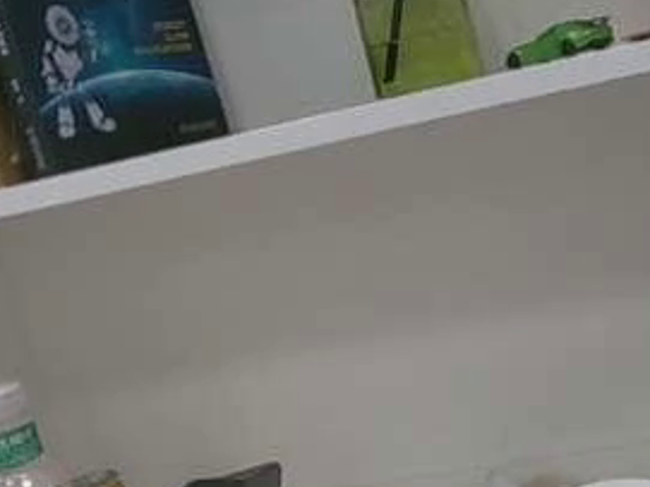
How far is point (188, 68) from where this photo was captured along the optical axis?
0.796 meters

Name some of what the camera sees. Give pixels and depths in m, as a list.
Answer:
- green label (8, 466): 0.707 m

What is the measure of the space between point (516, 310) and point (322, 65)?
26.5cm

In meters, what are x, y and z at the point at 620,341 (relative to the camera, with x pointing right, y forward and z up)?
(0.252, 0.784, -0.085)

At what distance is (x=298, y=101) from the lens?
78.3 centimetres

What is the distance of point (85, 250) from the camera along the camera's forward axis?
89.4 cm

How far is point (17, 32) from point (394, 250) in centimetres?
33.7

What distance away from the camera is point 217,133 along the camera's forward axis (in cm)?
76.2

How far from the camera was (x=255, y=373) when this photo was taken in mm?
875

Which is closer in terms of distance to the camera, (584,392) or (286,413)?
(584,392)

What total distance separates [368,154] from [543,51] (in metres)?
0.180

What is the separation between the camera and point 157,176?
54.3cm

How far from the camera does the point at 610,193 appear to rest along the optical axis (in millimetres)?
764

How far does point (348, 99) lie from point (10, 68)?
238mm

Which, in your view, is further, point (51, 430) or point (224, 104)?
point (51, 430)

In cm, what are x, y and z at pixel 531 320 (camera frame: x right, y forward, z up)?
(17.8, 80.0, -6.7)

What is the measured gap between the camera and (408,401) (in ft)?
2.764

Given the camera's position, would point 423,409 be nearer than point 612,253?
No
